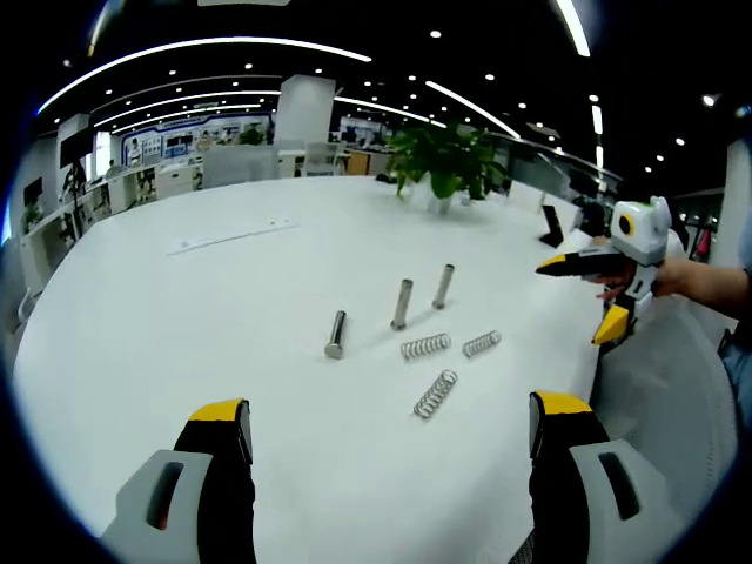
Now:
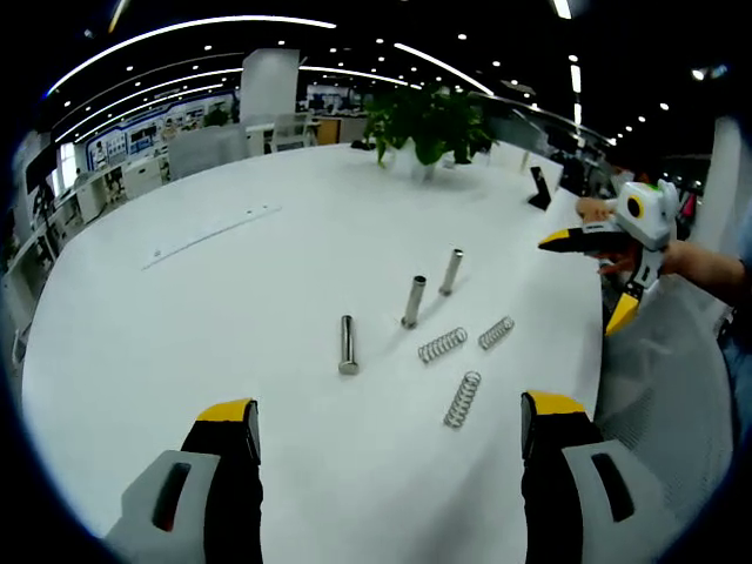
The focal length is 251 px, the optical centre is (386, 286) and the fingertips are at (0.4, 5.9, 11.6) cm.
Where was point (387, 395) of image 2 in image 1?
[364, 380]
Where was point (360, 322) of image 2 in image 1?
[353, 319]
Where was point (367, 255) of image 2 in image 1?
[371, 269]
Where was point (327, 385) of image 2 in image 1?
[310, 366]
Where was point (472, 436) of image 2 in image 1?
[442, 429]
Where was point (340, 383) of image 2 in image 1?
[322, 365]
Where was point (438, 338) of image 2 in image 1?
[422, 340]
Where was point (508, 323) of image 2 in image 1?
[494, 337]
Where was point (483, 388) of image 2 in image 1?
[460, 388]
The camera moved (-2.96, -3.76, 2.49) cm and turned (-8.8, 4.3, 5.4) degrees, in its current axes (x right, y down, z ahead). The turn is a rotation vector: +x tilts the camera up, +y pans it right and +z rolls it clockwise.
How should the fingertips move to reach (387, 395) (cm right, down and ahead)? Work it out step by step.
Same point in image 1: (364, 380)
Lens distortion: small
Without the rotation = (364, 380) rotated by (8.8, -4.3, -5.4) degrees = (353, 341)
Parallax in y = 341 - 395 = -54 px
Pixels from centre = 341 - 286 = 55 px
Depth = (focal length * move down - pixels from centre * move ahead) / parallax = (251 * (-3.76) - 55 * 2.49) / (-54) = (-943.76 - 136.95) / (-54) = -1080.71 / (-54) = 20.0 cm
Right of the camera: about 0.1 cm
Down from the camera: about 9.3 cm
From the fingertips = (right, down, depth) - fingertips = (0.1, 9.3, 20.0) - (0.4, 5.9, 11.6) = (-0.3, 3.4, 8.4) cm
Would the fingertips close on that exact spot? no
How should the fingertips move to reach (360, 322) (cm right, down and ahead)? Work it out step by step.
Same point in image 1: (353, 319)
Lens distortion: small
Without the rotation = (353, 319) rotated by (8.8, -4.3, -5.4) degrees = (335, 284)
Parallax in y = 284 - 322 = -38 px
Pixels from centre = 284 - 286 = -2 px
Depth = (focal length * move down - pixels from centre * move ahead) / parallax = (251 * (-3.76) - (-2) * 2.49) / (-38) = (-943.76 - (-4.98)) / (-38) = -938.78 / (-38) = 24.7 cm
Right of the camera = (x - centre x) * depth / focal length = (360 - 386) * 24.7 / 251 = -2.6 cm
Down from the camera = (y - centre y) * depth / focal length = (322 - 286) * 24.7 / 251 = 3.5 cm
From the fingertips = (right, down, depth) - fingertips = (-2.6, 3.5, 24.7) - (0.4, 5.9, 11.6) = (-3.0, -2.4, 13.1) cm
Would the fingertips close on that exact spot? no
